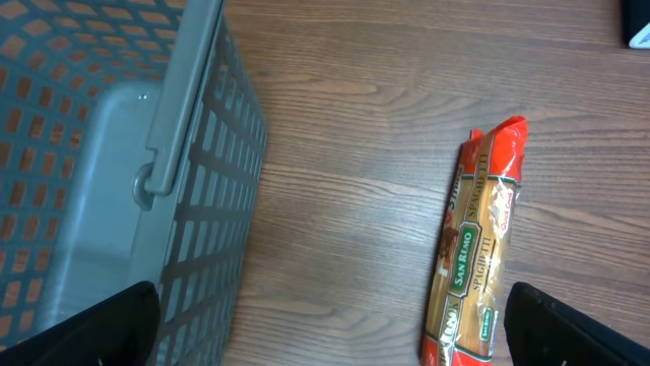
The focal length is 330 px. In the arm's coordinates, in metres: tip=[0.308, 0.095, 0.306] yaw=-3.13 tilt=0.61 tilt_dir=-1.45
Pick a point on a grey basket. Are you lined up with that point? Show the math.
Grey basket: pixel (134, 131)
Where the gripper would land if it went straight down: (344, 250)
Offset right in the image ≈ -0.283 m
Offset up in the image ≈ 0.154 m
Image right, in the arm's axes = (cos(yaw), sin(yaw)) = (cos(-3.13), sin(-3.13)) = (-1.000, -0.012)
Image up, in the arm's axes = (-sin(yaw), cos(yaw)) = (0.012, -1.000)
Move = offset right · image right + offset up · image up = -0.283 · (-1.000, -0.012) + 0.154 · (0.012, -1.000) = (0.285, -0.151) m
New position = tip + move = (0.308, 0.095) + (0.285, -0.151) = (0.593, -0.056) m
Length of the move = √(0.285² + (-0.151)²) = 0.323 m
Lined up (within 0.02 m)? 0.323 ≥ 0.02, so no
